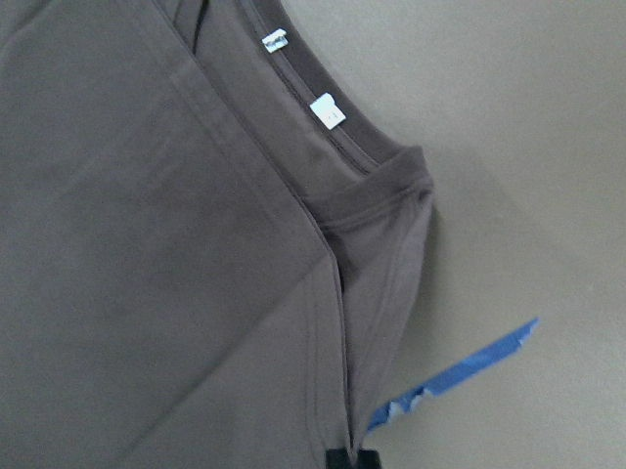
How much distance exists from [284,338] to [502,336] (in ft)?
0.392

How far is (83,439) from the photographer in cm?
29.8

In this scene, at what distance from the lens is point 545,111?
241 mm

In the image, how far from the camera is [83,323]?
301 mm

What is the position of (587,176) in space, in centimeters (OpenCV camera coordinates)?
(14.3, -3.0, 23.6)

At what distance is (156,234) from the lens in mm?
291

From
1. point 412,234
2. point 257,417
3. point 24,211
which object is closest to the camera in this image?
point 412,234

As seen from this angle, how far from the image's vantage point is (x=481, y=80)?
24.8 cm

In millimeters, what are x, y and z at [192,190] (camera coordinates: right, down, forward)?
(-77, -27, 286)

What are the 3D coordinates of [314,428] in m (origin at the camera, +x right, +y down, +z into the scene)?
(0.000, 0.099, 0.228)

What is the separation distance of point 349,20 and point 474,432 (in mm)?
244

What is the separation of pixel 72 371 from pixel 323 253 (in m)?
0.191

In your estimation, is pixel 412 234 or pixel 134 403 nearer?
pixel 412 234

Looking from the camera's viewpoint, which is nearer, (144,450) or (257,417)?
(257,417)

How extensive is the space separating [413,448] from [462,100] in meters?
0.198

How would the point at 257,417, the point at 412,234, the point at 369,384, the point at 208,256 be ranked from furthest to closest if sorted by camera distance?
the point at 208,256
the point at 257,417
the point at 412,234
the point at 369,384

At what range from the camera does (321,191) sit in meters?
0.260

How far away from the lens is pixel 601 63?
9.26 inches

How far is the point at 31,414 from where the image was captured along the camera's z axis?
1.007ft

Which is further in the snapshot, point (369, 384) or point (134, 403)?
point (134, 403)

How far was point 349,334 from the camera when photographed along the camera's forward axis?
0.738 ft

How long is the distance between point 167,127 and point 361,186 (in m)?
0.132

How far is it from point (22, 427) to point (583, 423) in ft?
1.152
